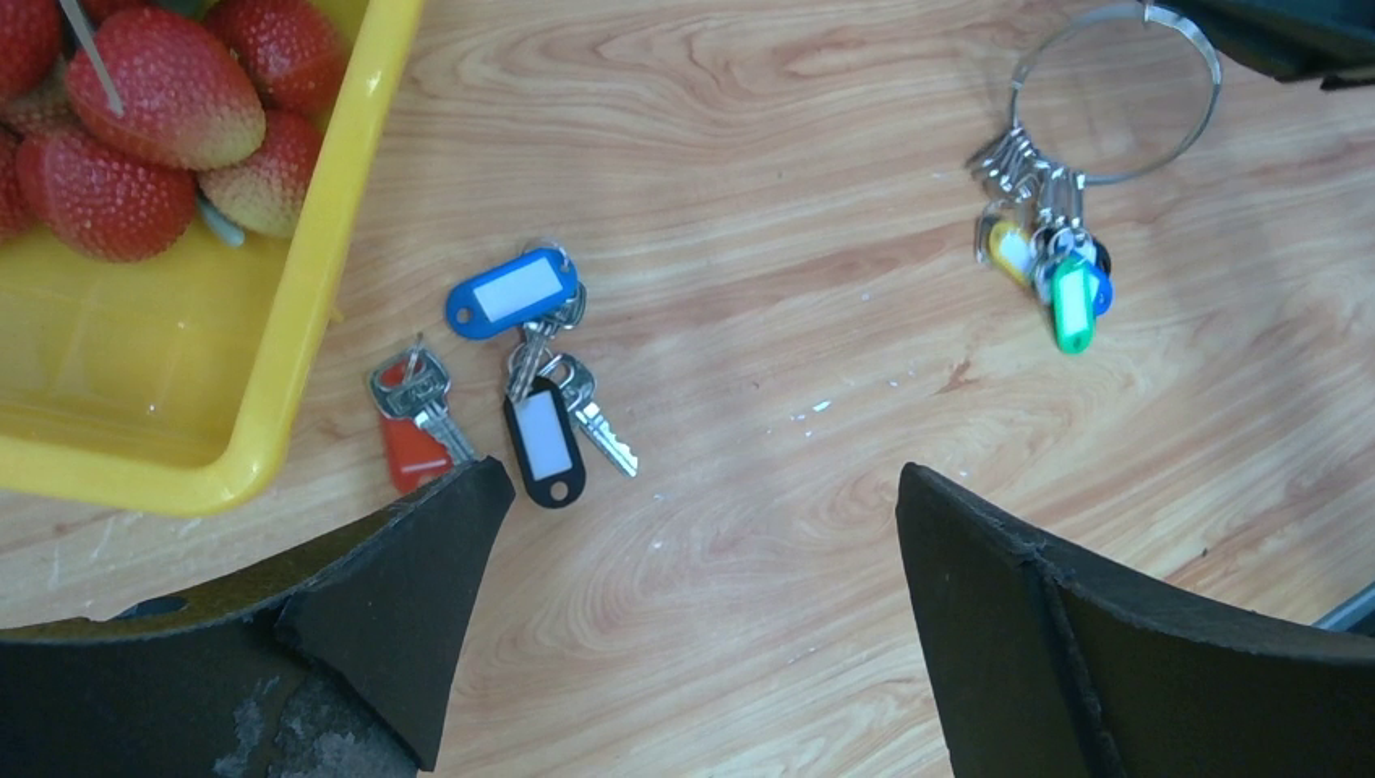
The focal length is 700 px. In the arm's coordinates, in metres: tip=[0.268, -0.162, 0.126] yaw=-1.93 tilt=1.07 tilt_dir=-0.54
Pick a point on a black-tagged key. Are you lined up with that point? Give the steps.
Black-tagged key: pixel (537, 417)
Where the gripper would land if lowered straight down: (589, 486)
Error right in the picture ~ -0.020 m
Error up in the picture ~ 0.023 m
Picture right, in the arm's axes = (cos(yaw), sin(yaw)) = (cos(-1.93), sin(-1.93)) = (-0.352, -0.936)
Picture up, in the arm's axes = (-sin(yaw), cos(yaw)) = (0.936, -0.352)
Move = error right * picture right + error up * picture up = -0.020 * (-0.352, -0.936) + 0.023 * (0.936, -0.352) = (0.029, 0.011) m
Goal = tip + move = (0.268, -0.162) + (0.029, 0.011) = (0.297, -0.151) m
Distance to move = sqrt(0.029**2 + 0.011**2) = 0.031 m
Lined up (within 0.02 m)? 0.031 >= 0.02, so no
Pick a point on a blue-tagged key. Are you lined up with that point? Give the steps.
Blue-tagged key: pixel (508, 295)
Where the gripper would land if lowered straight down: (589, 486)
Error right in the picture ~ -0.034 m
Error up in the picture ~ 0.065 m
Picture right, in the arm's axes = (cos(yaw), sin(yaw)) = (cos(-1.93), sin(-1.93)) = (-0.352, -0.936)
Picture up, in the arm's axes = (-sin(yaw), cos(yaw)) = (0.936, -0.352)
Move = error right * picture right + error up * picture up = -0.034 * (-0.352, -0.936) + 0.065 * (0.936, -0.352) = (0.073, 0.009) m
Goal = tip + move = (0.268, -0.162) + (0.073, 0.009) = (0.341, -0.153) m
Distance to move = sqrt(0.073**2 + 0.009**2) = 0.074 m
Lined up (within 0.02 m)? 0.074 >= 0.02, so no
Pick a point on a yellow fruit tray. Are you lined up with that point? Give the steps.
Yellow fruit tray: pixel (159, 349)
Where the gripper would land if lowered straight down: (589, 486)
Error right in the picture ~ -0.137 m
Error up in the picture ~ 0.038 m
Picture right, in the arm's axes = (cos(yaw), sin(yaw)) = (cos(-1.93), sin(-1.93)) = (-0.352, -0.936)
Picture up, in the arm's axes = (-sin(yaw), cos(yaw)) = (0.936, -0.352)
Move = error right * picture right + error up * picture up = -0.137 * (-0.352, -0.936) + 0.038 * (0.936, -0.352) = (0.084, 0.115) m
Goal = tip + move = (0.268, -0.162) + (0.084, 0.115) = (0.352, -0.047) m
Distance to move = sqrt(0.084**2 + 0.115**2) = 0.142 m
Lined up (within 0.02 m)? 0.142 >= 0.02, so no
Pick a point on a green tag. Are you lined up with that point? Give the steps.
Green tag: pixel (1072, 295)
Where the gripper would land if lowered straight down: (589, 486)
Error right in the picture ~ 0.230 m
Error up in the picture ~ 0.096 m
Picture right, in the arm's axes = (cos(yaw), sin(yaw)) = (cos(-1.93), sin(-1.93)) = (-0.352, -0.936)
Picture up, in the arm's axes = (-sin(yaw), cos(yaw)) = (0.936, -0.352)
Move = error right * picture right + error up * picture up = 0.230 * (-0.352, -0.936) + 0.096 * (0.936, -0.352) = (0.009, -0.249) m
Goal = tip + move = (0.268, -0.162) + (0.009, -0.249) = (0.277, -0.411) m
Distance to move = sqrt(0.009**2 + (-0.249)**2) = 0.249 m
Lined up (within 0.02 m)? 0.249 >= 0.02, so no
